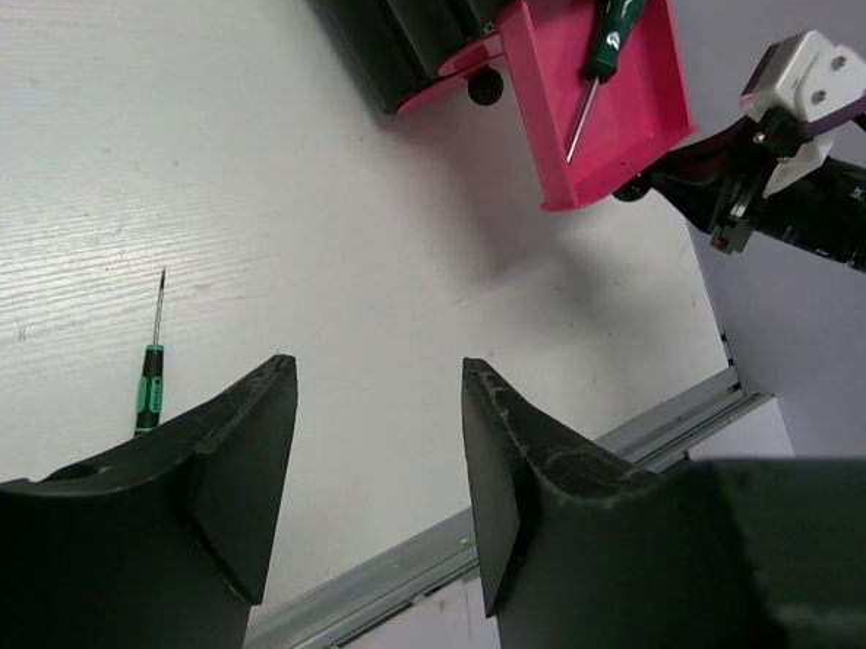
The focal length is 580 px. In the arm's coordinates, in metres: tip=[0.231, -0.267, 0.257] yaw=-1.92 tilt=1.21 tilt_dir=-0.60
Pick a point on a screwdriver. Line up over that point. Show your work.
Screwdriver: pixel (625, 5)
Spot straight below the gripper: (178, 414)
Error right in the image: about 0.219 m
Error up in the image: about 0.262 m
Image right, in the arm's axes = (cos(yaw), sin(yaw)) = (cos(-1.92), sin(-1.92)) = (-0.342, -0.940)
Image up, in the arm's axes = (-sin(yaw), cos(yaw)) = (0.940, -0.342)
Move = error right * image right + error up * image up = 0.219 * (-0.342, -0.940) + 0.262 * (0.940, -0.342) = (0.171, -0.295) m
New position = tip + move = (0.231, -0.267) + (0.171, -0.295) = (0.402, -0.562) m
Distance to move = sqrt(0.171^2 + (-0.295)^2) = 0.341 m
Lined up before moving (within 0.02 m)? 0.341 >= 0.02, so no
